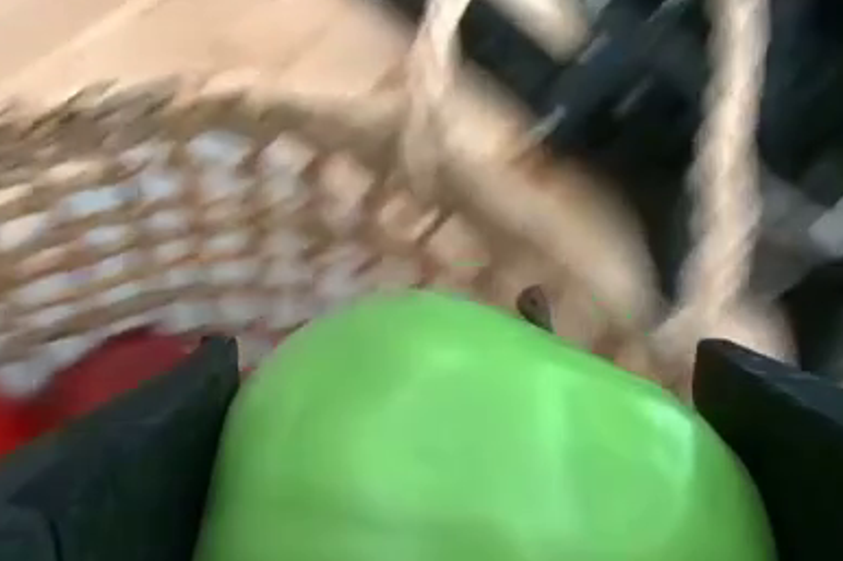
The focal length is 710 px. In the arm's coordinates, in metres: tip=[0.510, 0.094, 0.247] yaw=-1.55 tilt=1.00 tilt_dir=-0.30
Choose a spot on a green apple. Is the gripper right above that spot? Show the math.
Green apple: at (470, 481)
Spot straight below the gripper: (480, 364)
Offset right in the picture ≈ -0.016 m
Offset up in the picture ≈ -0.025 m
Picture right, in the arm's axes = (cos(yaw), sin(yaw)) = (cos(-1.55), sin(-1.55)) = (0.021, -1.000)
Picture up, in the arm's axes = (-sin(yaw), cos(yaw)) = (1.000, 0.021)
Move = offset right · picture right + offset up · picture up = -0.016 · (0.021, -1.000) + (-0.025) · (1.000, 0.021) = (-0.025, 0.015) m
New position = tip + move = (0.510, 0.094) + (-0.025, 0.015) = (0.485, 0.109) m
Length of the move = √((-0.025)² + 0.015²) = 0.029 m
Lined up (within 0.02 m)? 0.029 ≥ 0.02, so no
